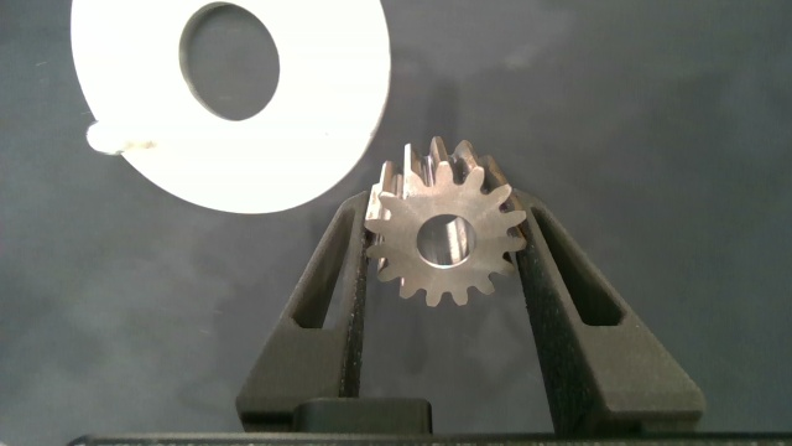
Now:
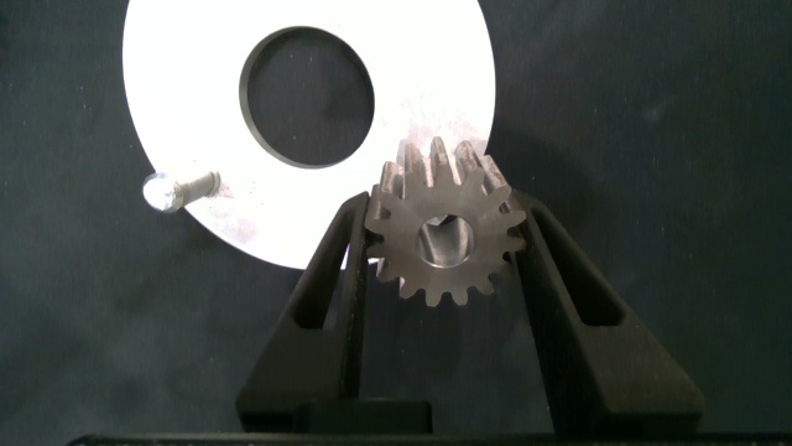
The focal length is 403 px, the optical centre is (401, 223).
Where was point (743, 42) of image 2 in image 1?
[579, 3]
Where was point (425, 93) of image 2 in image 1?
[328, 52]
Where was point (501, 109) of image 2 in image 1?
[395, 65]
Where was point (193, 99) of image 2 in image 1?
[139, 65]
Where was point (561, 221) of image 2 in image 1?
hidden
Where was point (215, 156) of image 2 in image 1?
[160, 114]
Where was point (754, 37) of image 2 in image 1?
out of view
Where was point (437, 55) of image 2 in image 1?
[335, 20]
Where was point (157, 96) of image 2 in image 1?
[109, 63]
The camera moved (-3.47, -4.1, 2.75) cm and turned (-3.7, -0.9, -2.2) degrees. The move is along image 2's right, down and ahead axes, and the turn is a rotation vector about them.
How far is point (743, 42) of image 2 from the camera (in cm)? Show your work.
Same point in image 1: (579, 3)
Lens distortion: small
Corrected for the turn = (579, 3) rotated by (3.7, 0.9, 2.2) degrees = (603, -26)
Parallax in x = 603 − 743 = -140 px
Pixels from centre = 603 − 401 = 202 px
Depth = (focal length × move right − pixels from centre × move ahead) ÷ parallax = (403 × (-3.47) − 202 × 2.75) ÷ (-140) = (-1398.41 − 555.5) ÷ (-140) = -1953.91 ÷ (-140) = 14.0 cm
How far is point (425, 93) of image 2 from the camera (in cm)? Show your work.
Same point in image 1: (328, 52)
Lens distortion: small
Corrected for the turn = (328, 52) rotated by (3.7, 0.9, 2.2) degrees = (340, 18)
Parallax in x = 340 − 425 = -85 px
Pixels from centre = 340 − 401 = -61 px
Depth = (focal length × move right − pixels from centre × move ahead) ÷ parallax = (403 × (-3.47) − (-61) × 2.75) ÷ (-85) = (-1398.41 − (-167.75)) ÷ (-85) = -1230.66 ÷ (-85) = 14.5 cm
